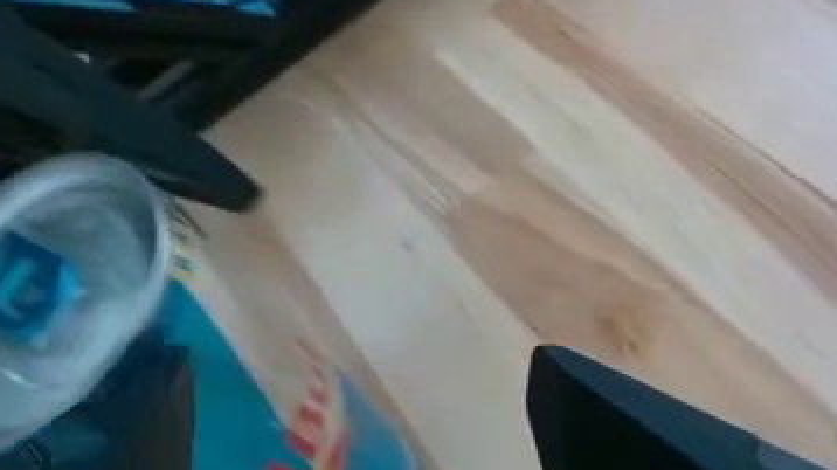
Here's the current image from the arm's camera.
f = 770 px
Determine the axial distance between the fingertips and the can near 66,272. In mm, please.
Looks like 18 millimetres.
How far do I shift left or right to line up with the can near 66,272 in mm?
Something like 50 millimetres left.
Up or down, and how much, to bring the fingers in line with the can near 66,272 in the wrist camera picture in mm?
Just 11 millimetres up.
